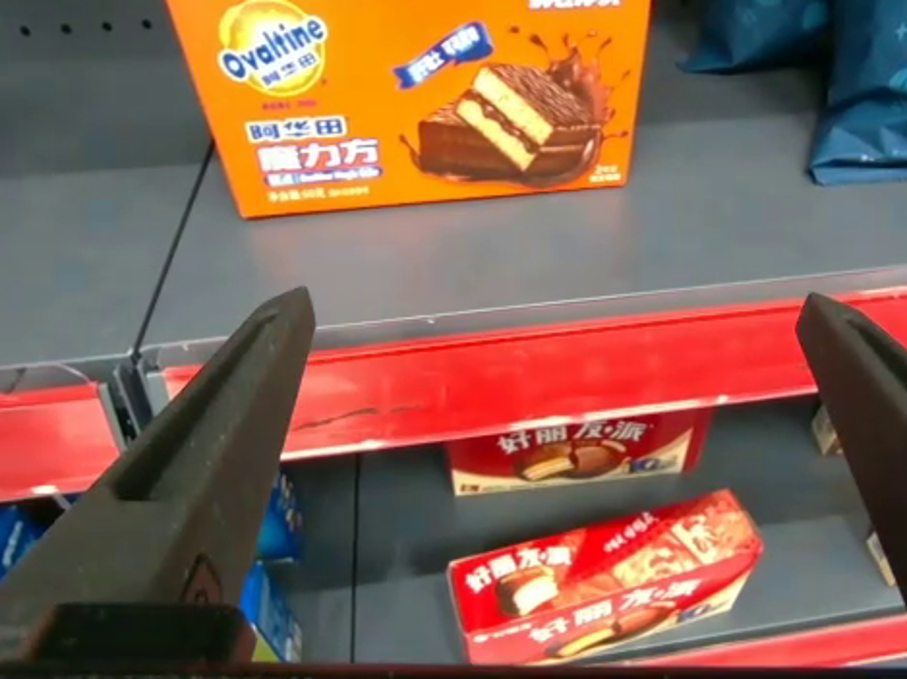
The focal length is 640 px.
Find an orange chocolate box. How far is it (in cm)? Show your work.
Position in the image: (563, 594)
Edges: (461, 624), (760, 545)
Apparent size = sqrt((760 - 461)^2 + (624 - 545)^2) = 309 px
Real size ≈ 24.3 cm
Distance from the camera = focal length * real size / apparent size = 640 * 24.3 / 309 = 50.3 cm
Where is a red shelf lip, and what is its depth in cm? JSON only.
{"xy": [395, 395], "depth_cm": 23.6}
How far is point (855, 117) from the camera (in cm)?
30.5
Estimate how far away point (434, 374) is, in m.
0.23
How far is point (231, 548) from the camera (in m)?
0.09
